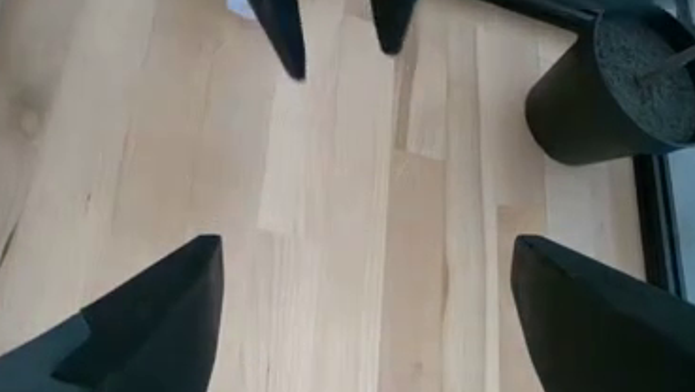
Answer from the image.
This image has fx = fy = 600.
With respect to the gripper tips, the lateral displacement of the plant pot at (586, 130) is twenty centimetres right.
